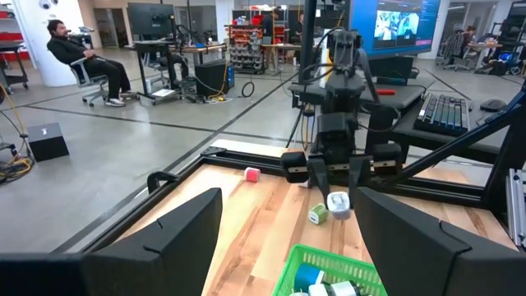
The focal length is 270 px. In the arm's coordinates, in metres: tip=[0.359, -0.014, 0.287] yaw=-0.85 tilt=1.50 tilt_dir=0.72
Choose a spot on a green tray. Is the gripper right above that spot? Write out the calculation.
Green tray: pixel (343, 268)
Going straight down, the gripper lands: below the picture
Gap right in the picture ≈ 0.109 m
Gap up in the picture ≈ 0.200 m
Picture right, in the arm's axes = (cos(yaw), sin(yaw)) = (cos(-0.85), sin(-0.85)) = (0.660, -0.751)
Picture up, in the arm's axes = (-sin(yaw), cos(yaw)) = (0.751, 0.660)
Move = gap right * picture right + gap up * picture up = 0.109 * (0.660, -0.751) + 0.200 * (0.751, 0.660) = (0.222, 0.050) m
Goal = tip + move = (0.359, -0.014) + (0.222, 0.050) = (0.581, 0.036) m
Distance to move = sqrt(0.222^2 + 0.050^2) = 0.228 m
Lined up (within 0.02 m)? 0.228 >= 0.02, so no
